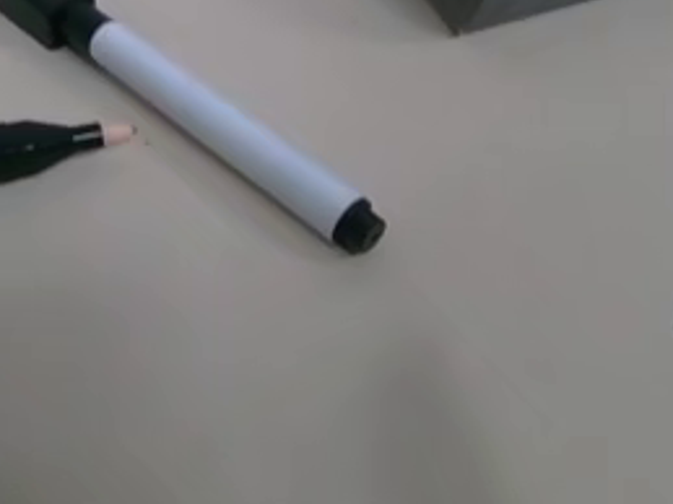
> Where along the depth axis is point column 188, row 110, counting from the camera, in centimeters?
18.2 centimeters
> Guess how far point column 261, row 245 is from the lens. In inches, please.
6.7 inches
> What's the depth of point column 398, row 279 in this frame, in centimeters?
16.7 centimeters
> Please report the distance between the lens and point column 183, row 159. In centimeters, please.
17.9 centimeters
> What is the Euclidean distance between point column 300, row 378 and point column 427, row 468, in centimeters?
2.3 centimeters
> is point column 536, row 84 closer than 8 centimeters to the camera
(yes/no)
no
